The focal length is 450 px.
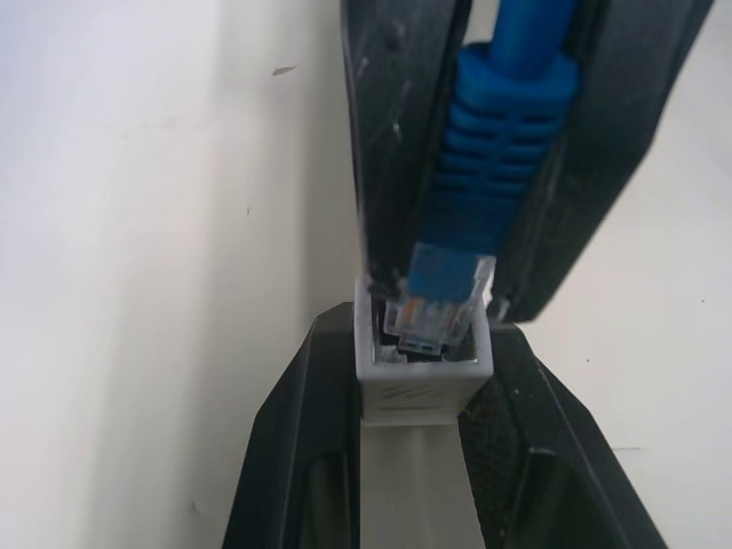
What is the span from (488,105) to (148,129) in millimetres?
111

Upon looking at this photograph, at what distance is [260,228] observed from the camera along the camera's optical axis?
0.373ft

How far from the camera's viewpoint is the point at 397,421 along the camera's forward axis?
8.4 centimetres

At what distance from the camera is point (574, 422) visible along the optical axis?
62mm

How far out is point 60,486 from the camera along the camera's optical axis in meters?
0.090

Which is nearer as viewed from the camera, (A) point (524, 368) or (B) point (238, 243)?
(A) point (524, 368)

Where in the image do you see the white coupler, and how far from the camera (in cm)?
(422, 387), 6.9 cm

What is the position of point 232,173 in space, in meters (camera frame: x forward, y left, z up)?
(0.121, 0.036, 0.028)

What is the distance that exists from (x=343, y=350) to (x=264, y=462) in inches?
0.81

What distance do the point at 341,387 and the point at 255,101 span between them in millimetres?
97

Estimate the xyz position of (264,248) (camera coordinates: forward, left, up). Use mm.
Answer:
(111, 25, 7)

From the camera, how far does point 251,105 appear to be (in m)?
0.130

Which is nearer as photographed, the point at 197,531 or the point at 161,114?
the point at 197,531

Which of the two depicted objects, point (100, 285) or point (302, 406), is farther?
point (100, 285)

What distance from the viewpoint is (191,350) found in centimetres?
10.1

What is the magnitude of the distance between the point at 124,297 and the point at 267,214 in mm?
39

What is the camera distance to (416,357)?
7.0 cm

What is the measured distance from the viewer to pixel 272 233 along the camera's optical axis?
11.3 centimetres
